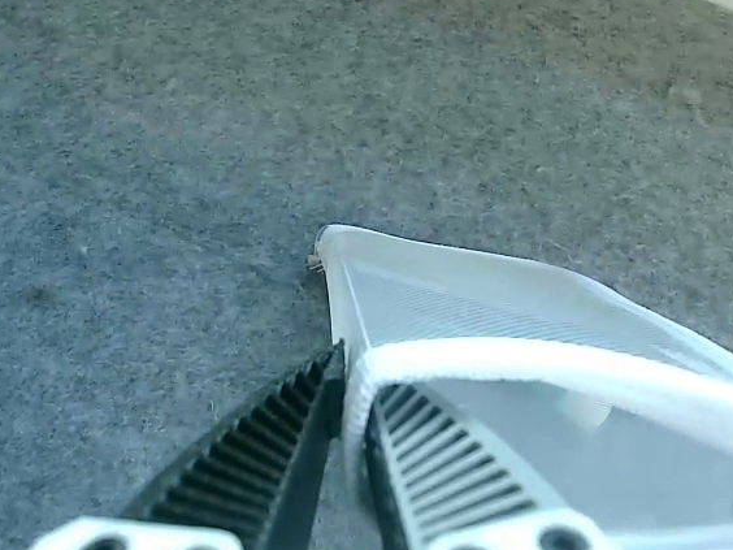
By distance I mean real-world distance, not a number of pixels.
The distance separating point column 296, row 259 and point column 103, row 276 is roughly 96 mm.
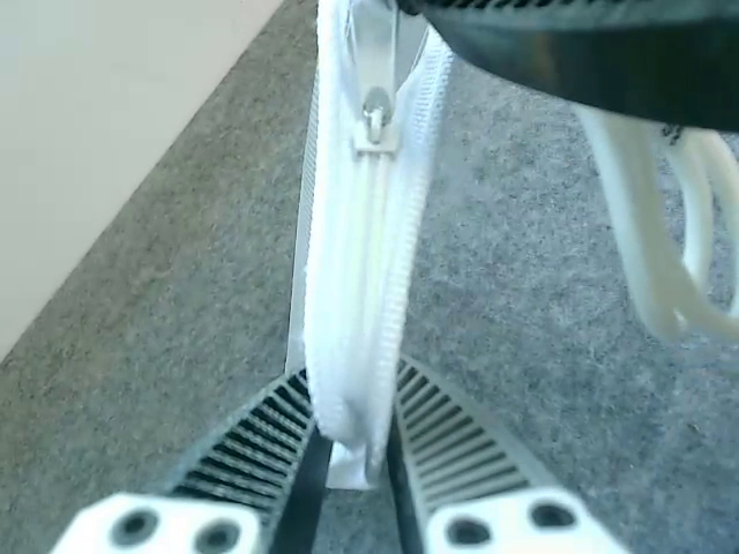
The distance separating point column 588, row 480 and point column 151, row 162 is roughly 435 mm.
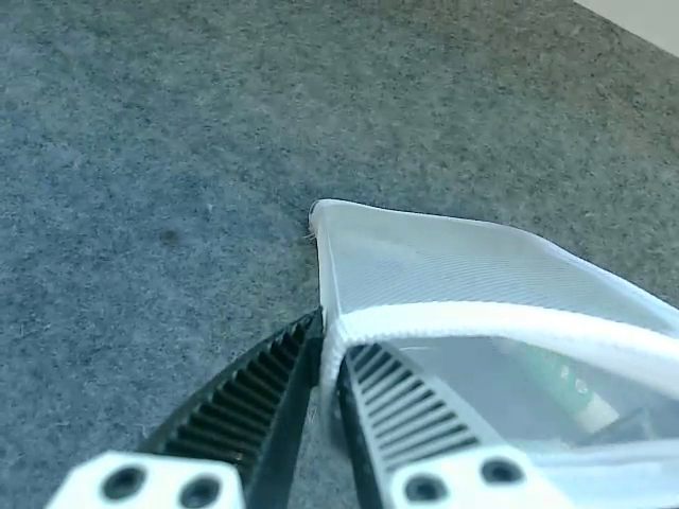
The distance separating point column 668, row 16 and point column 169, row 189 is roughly 415 mm.
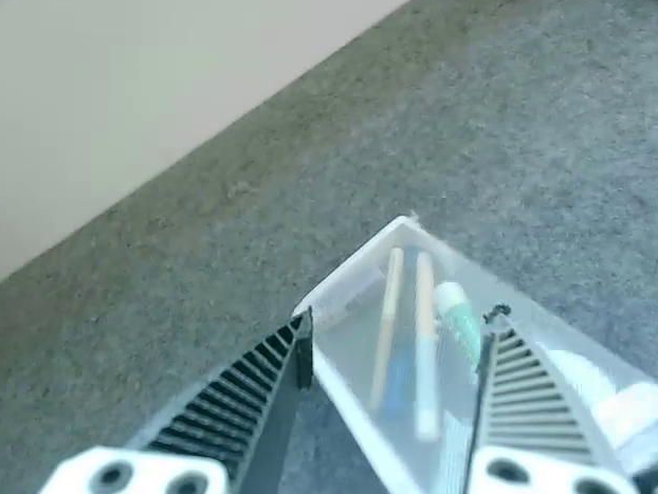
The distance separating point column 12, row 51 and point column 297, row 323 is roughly 409 mm.
